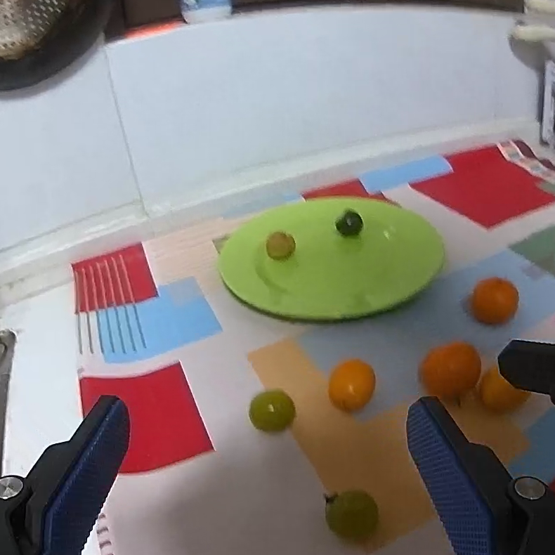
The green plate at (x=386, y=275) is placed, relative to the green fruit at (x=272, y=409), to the right in this shot.
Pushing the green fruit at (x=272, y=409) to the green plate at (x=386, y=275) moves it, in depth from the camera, farther
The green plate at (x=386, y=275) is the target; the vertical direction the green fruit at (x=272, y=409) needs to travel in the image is up.
